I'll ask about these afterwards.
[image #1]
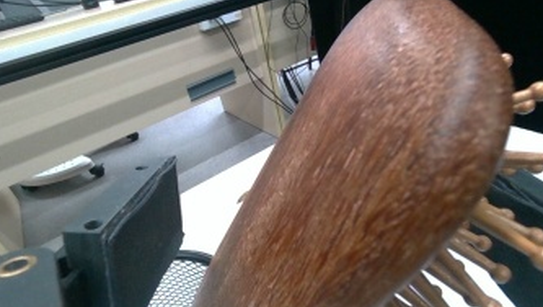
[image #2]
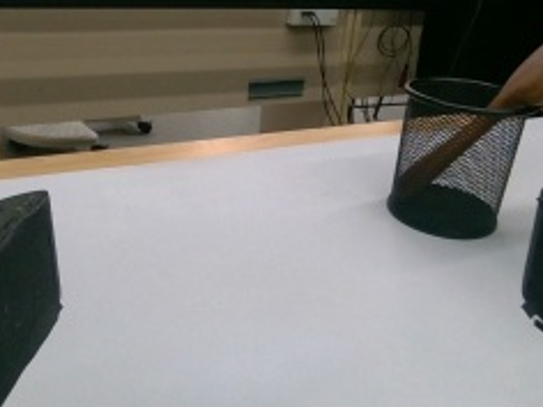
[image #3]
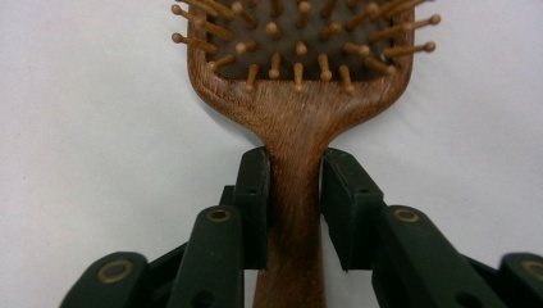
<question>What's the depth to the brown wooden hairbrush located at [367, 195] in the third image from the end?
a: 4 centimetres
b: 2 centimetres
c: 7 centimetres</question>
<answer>a</answer>
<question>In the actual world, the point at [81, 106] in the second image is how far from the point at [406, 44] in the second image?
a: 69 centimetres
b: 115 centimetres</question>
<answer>b</answer>
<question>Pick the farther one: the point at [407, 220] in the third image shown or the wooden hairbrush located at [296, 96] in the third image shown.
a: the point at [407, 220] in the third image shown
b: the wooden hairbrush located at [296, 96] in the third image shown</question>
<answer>b</answer>
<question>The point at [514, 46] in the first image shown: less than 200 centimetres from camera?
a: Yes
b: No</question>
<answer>a</answer>
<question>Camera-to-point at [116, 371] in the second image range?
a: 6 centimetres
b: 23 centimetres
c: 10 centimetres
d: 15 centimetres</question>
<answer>b</answer>
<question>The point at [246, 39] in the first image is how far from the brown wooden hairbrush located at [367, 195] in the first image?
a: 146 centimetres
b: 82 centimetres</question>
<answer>a</answer>
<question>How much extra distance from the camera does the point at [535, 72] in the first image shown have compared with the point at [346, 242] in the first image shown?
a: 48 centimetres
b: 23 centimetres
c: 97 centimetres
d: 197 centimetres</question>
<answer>c</answer>
